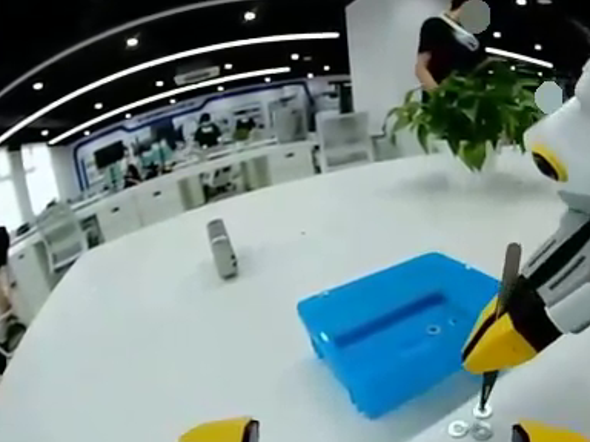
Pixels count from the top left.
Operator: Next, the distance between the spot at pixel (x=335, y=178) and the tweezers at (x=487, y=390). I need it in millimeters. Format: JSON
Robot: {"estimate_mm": 948}
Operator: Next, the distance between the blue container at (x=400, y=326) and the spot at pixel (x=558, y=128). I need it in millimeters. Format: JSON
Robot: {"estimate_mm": 238}
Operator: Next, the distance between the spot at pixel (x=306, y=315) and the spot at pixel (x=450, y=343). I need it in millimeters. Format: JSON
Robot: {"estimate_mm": 125}
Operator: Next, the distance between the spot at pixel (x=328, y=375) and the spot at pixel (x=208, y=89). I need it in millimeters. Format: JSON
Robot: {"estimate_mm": 5473}
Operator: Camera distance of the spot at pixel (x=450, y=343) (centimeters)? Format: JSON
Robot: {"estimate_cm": 20.8}
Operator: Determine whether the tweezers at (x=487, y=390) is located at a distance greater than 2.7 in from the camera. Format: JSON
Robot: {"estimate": true}
